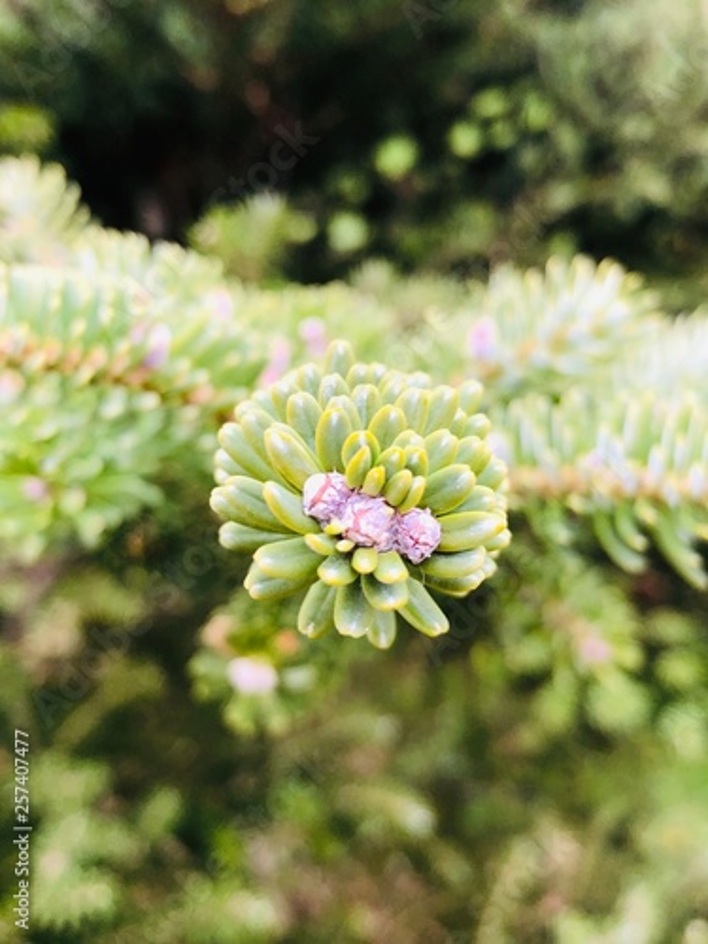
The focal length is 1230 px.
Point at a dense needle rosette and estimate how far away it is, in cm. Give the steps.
Position in the image: (363, 497)
Opposite edges: (219, 433), (495, 554)
Size in pixels = sqrt((495 - 219)^2 + (554 - 433)^2) = 301 px
Real size: about 3.5 cm
Distance from the camera = focal length * real size / size in pixels = 1230 * 3.5 / 301 = 14.3 cm
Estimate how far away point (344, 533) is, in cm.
14.0
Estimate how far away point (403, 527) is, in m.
0.141
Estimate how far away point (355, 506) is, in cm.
14.1
